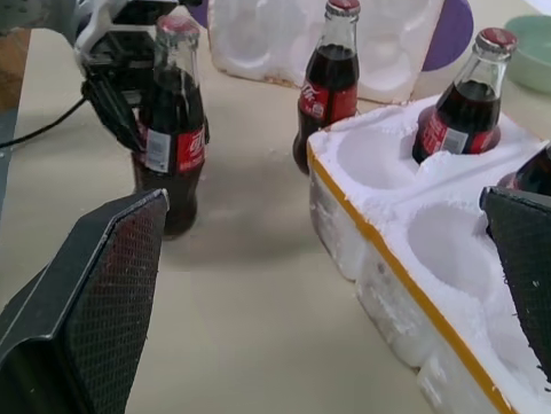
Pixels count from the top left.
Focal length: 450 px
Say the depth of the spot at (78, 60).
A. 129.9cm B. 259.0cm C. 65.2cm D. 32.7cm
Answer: D.
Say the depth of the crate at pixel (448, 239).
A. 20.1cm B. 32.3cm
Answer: B.
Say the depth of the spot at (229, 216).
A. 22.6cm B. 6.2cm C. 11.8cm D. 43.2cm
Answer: D.
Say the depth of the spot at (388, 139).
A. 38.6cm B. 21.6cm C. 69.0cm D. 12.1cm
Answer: A.
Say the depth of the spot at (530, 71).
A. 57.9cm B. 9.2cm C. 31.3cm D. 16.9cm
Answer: A.
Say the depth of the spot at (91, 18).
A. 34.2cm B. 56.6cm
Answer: A.
